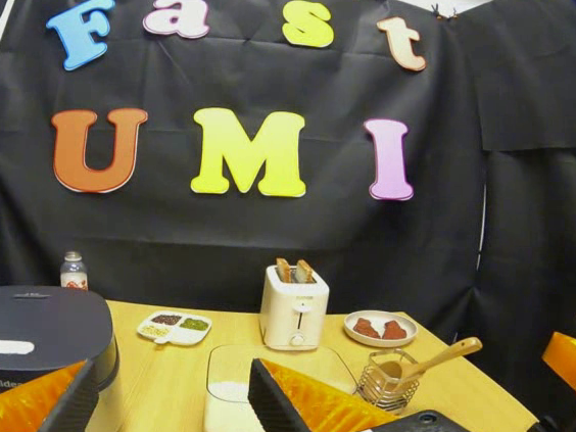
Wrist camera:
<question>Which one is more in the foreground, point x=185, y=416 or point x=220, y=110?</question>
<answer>Point x=185, y=416</answer>
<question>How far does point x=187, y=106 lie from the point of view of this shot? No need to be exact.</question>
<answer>Approximately 89 cm</answer>
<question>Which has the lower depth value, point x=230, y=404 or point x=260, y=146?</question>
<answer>Point x=230, y=404</answer>
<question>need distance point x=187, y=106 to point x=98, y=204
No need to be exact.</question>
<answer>Approximately 43 cm</answer>
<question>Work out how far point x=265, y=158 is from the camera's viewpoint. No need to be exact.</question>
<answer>Approximately 95 cm</answer>
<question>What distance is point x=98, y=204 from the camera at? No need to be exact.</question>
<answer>Approximately 82 cm</answer>
